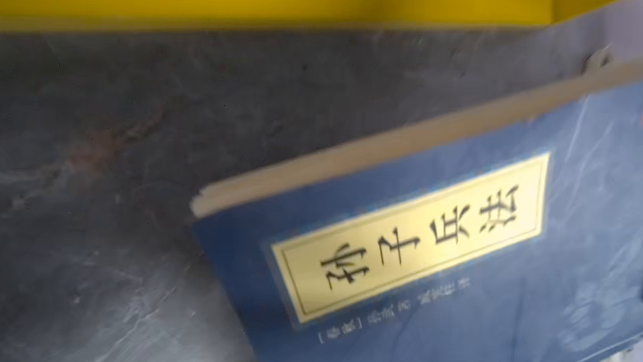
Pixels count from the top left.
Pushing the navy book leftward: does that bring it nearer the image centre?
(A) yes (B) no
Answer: A
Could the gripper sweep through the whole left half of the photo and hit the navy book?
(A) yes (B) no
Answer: B
